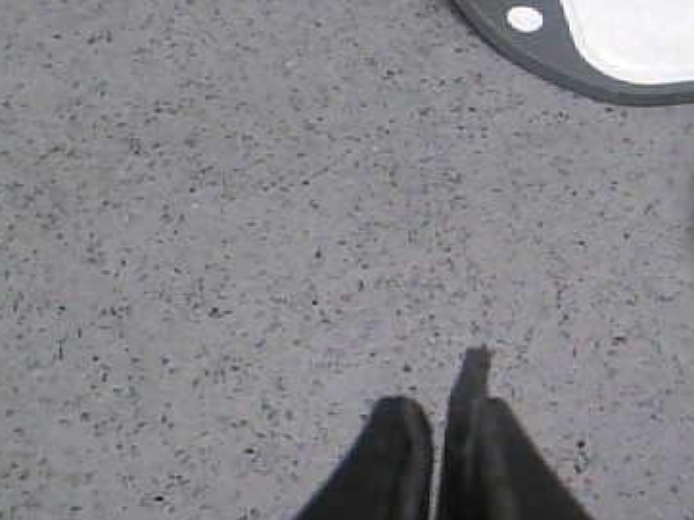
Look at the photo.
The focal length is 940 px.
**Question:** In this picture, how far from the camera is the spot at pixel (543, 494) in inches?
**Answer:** 4

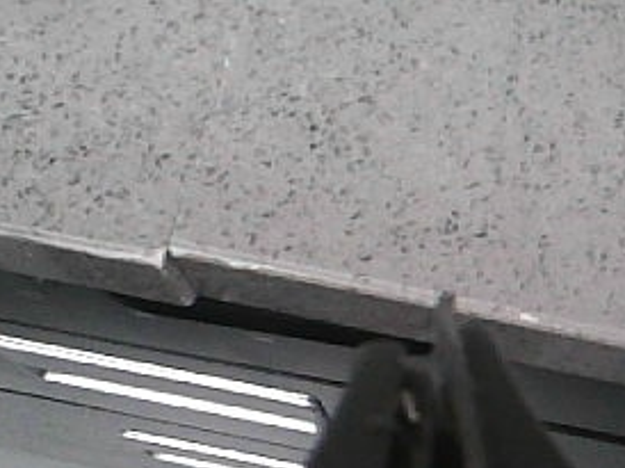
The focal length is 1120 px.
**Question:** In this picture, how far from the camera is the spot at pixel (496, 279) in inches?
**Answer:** 11

